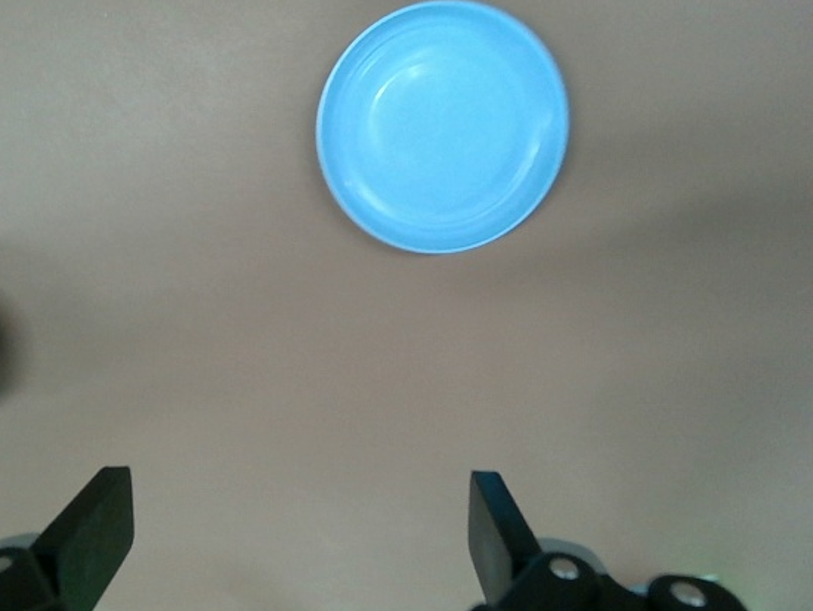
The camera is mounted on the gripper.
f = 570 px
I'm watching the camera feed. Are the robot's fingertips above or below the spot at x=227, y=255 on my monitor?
The robot's fingertips appear below the spot at x=227, y=255 in the image.
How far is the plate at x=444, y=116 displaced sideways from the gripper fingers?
0.098 metres right or so.
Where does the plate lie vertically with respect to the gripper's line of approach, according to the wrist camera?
Approximately 0.154 metres up.
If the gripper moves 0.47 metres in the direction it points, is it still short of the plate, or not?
no
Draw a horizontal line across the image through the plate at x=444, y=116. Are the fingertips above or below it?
The fingertips appear below the plate at x=444, y=116 in the image.
